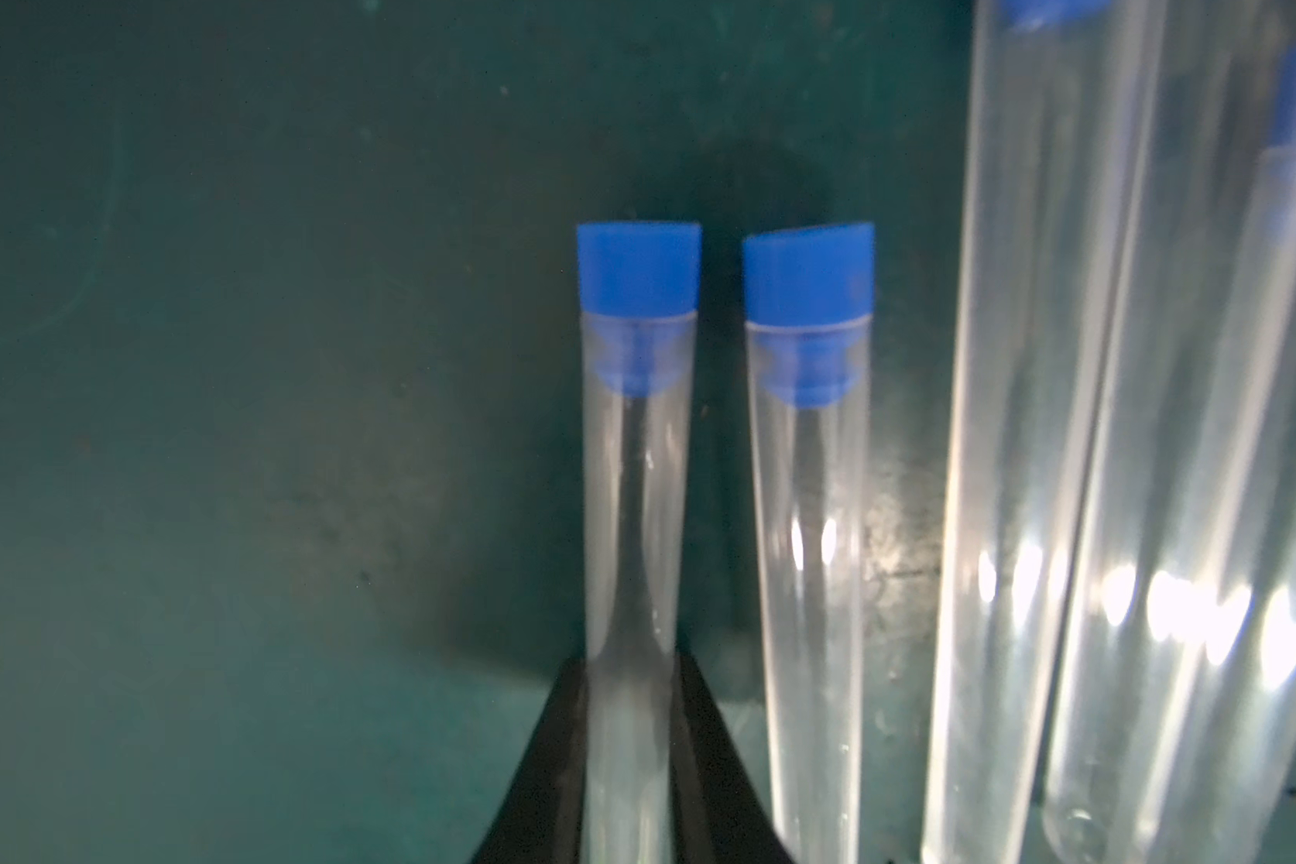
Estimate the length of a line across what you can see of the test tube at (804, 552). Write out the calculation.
Real size: about 1.6 cm
Edge pixels: (758, 552), (862, 552)
Size in the image = 862 - 758 = 104 px
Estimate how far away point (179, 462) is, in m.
0.088
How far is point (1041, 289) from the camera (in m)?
0.067
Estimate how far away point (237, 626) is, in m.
0.097
